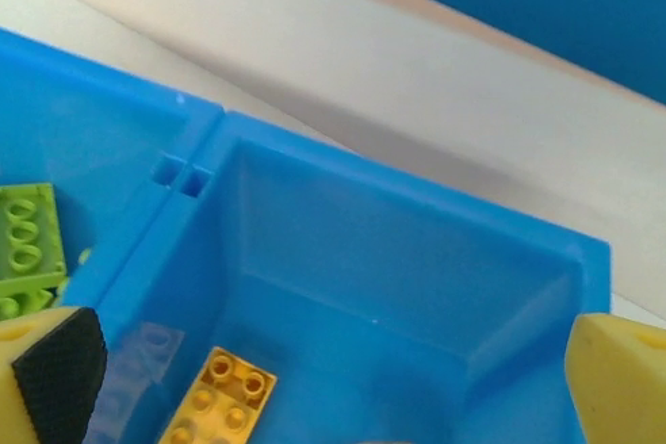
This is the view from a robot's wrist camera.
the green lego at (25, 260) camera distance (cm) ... 25
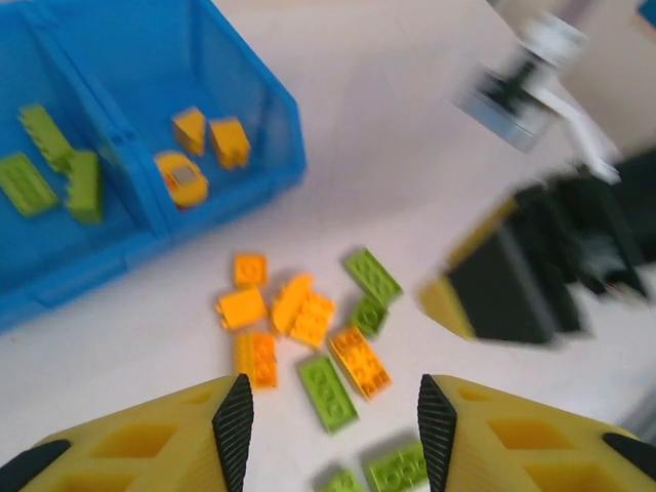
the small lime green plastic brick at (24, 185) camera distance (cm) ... 37
